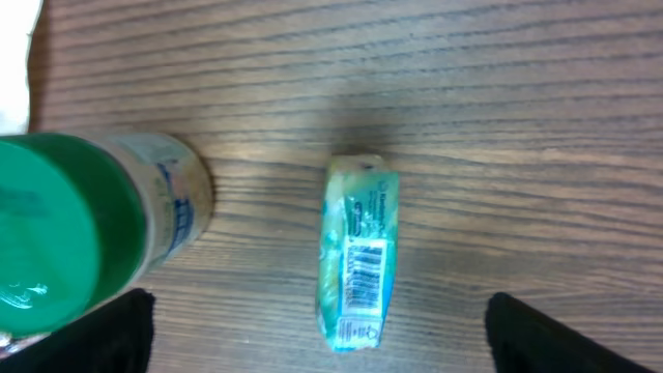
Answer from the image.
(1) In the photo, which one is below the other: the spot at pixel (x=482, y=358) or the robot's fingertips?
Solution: the spot at pixel (x=482, y=358)
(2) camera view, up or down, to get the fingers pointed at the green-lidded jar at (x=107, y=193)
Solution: up
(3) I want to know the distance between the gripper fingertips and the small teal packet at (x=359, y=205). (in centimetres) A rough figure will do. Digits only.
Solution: 4
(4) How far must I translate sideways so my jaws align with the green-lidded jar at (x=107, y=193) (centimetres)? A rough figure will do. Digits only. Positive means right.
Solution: -7
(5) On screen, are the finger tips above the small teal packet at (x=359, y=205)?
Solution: no
